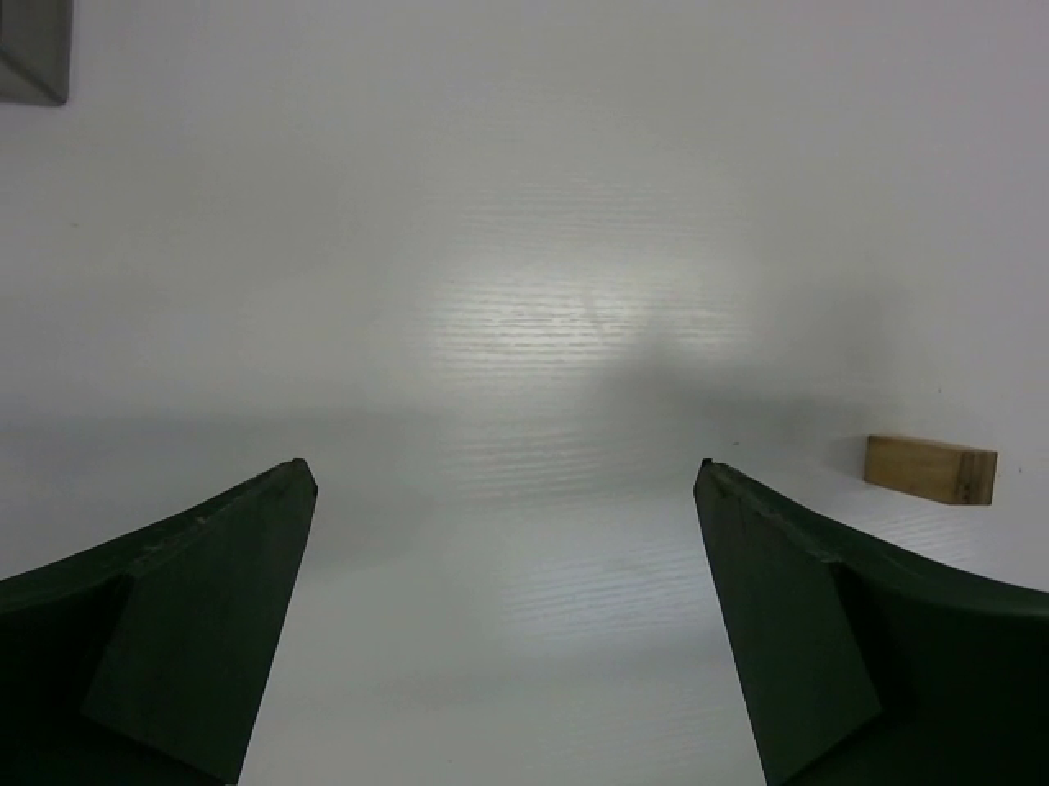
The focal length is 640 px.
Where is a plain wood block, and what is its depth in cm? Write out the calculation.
Pixel: (944, 474)
Edges: (925, 497), (934, 442)
Size in the image = √((934 - 925)² + (497 - 442)²) = 56 px
Real size ≈ 3.0 cm
Distance from the camera = focal length · real size / size in the image = 640 · 3.0 / 56 = 34.3 cm
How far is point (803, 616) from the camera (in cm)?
9.2
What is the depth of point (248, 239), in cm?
28.3
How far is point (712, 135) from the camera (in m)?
0.340
